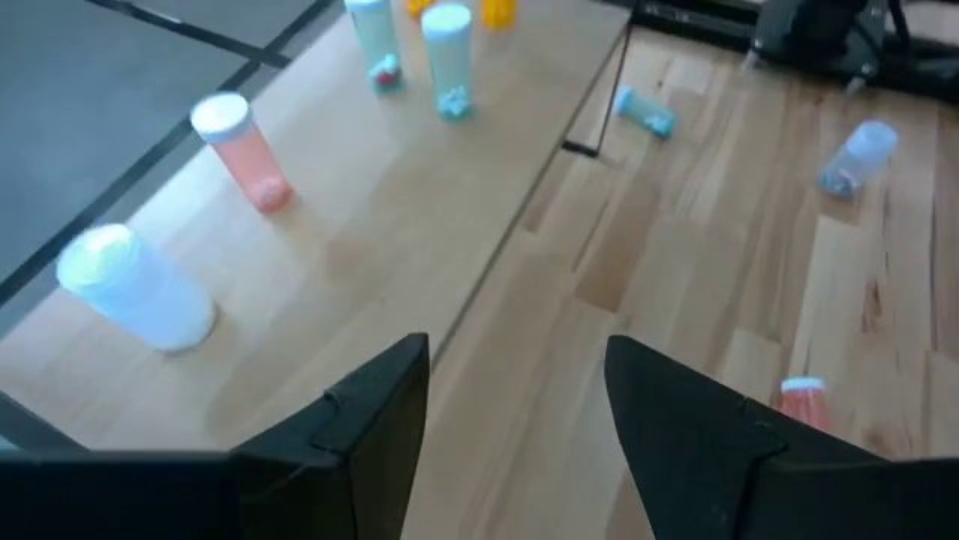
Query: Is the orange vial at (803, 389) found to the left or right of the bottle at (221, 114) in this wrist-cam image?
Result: Right
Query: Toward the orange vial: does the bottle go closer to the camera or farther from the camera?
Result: Farther
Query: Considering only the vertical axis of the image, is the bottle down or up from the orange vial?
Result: Up
